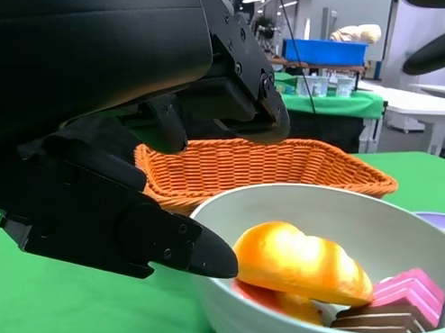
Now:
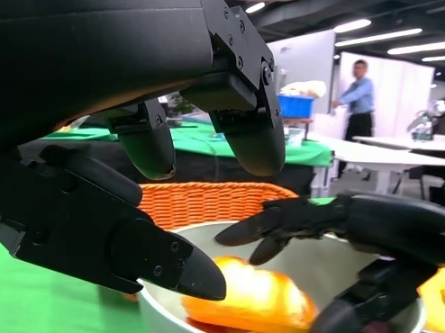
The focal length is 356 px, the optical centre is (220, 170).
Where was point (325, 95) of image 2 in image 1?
[380, 40]
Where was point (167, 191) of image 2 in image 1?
[213, 147]
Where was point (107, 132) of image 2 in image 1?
hidden
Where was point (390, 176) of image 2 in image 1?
out of view
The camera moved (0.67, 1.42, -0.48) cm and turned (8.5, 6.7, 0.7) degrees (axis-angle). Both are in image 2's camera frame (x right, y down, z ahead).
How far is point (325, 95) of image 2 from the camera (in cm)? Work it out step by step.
In image 1: (380, 40)
Lens distortion: small
With the camera's turn undone = (380, 40) rotated by (-8.5, -6.7, -0.7) degrees = (326, 100)
Parallax in y = 100 − 95 = 5 px, too small to triangulate
Depth by eye ≈ 148.4 cm
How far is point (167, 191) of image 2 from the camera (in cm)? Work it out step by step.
In image 1: (213, 147)
Lens distortion: small
With the camera's turn undone = (213, 147) rotated by (-8.5, -6.7, -0.7) degrees = (171, 200)
Parallax in y = 200 − 191 = 9 px, too small to triangulate
Depth by eye ≈ 51.4 cm
